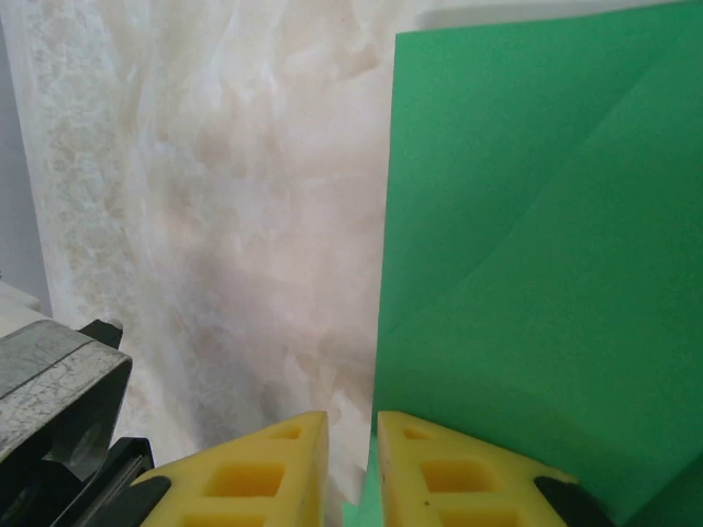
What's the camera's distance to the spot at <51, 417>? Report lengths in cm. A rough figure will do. Its depth is about 7cm.
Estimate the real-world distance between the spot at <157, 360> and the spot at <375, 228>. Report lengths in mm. My estimate is 169mm.
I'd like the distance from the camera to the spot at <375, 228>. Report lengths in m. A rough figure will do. 0.09m from the camera.
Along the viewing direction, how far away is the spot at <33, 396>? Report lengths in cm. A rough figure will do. The spot at <33, 396> sits about 8cm away.
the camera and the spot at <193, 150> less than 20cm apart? Yes.
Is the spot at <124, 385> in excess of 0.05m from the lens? Yes.
